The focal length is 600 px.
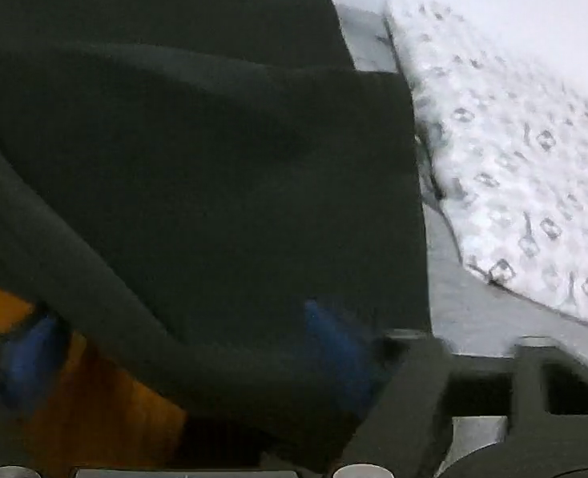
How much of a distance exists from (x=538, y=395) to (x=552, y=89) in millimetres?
336

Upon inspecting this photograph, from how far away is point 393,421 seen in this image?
7.5cm

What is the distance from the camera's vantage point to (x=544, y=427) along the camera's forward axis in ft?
0.235

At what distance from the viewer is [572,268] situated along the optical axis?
235mm

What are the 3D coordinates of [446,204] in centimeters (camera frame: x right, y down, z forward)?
(6.3, -1.3, 24.0)

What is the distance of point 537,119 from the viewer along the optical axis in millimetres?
310

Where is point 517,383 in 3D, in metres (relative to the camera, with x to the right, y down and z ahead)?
(0.034, 0.022, 0.085)

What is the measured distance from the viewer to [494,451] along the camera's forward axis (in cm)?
6.6

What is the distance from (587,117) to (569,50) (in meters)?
0.132

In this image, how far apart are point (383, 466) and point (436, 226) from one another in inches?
6.91

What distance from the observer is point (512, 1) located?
421 millimetres

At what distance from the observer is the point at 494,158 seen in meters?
0.261

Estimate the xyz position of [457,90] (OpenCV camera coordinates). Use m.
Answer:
(0.086, -0.074, 0.297)

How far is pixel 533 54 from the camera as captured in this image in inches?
17.83

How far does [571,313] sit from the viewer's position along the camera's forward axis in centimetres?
23.0
